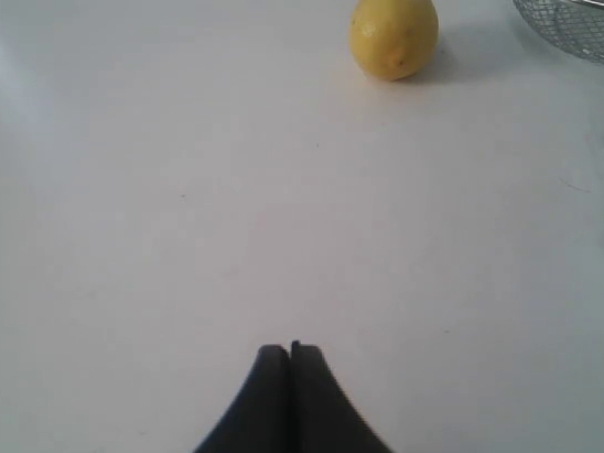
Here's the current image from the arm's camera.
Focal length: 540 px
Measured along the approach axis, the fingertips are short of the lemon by 24.2 cm.
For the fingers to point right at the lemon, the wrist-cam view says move up.
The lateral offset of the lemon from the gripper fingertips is 6.3 cm to the right.
